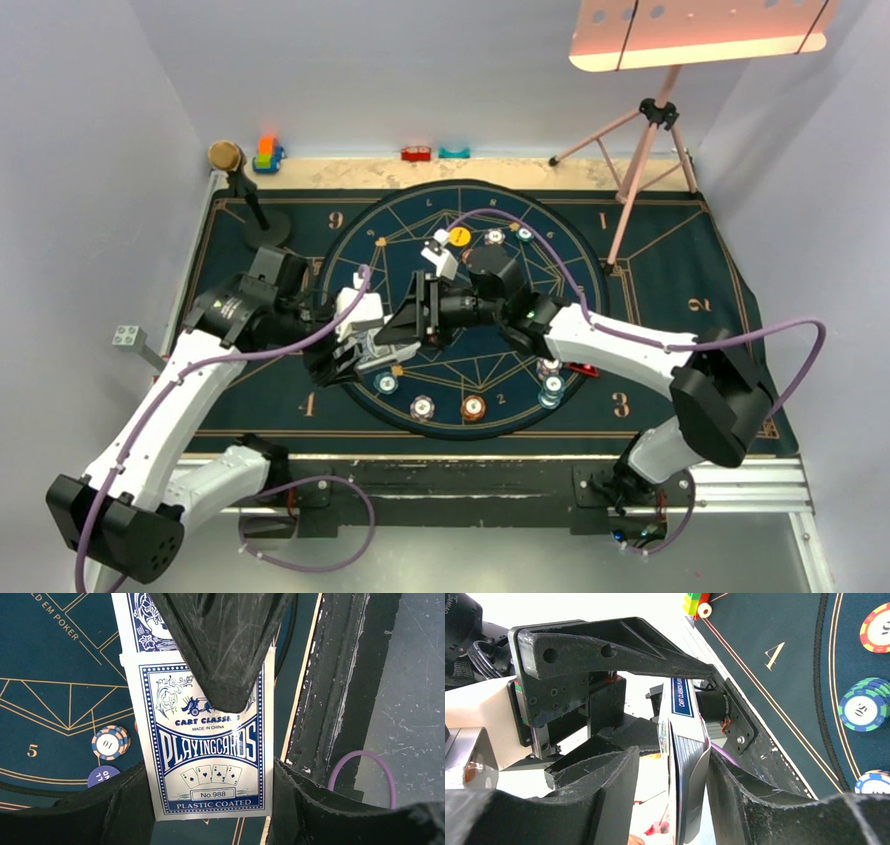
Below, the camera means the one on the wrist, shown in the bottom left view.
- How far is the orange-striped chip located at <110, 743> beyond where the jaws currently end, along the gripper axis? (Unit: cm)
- 8.9 centimetres
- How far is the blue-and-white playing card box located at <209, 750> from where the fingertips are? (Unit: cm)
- 4.7 centimetres
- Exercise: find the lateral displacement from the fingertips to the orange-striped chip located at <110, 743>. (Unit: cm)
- 13.9 centimetres left
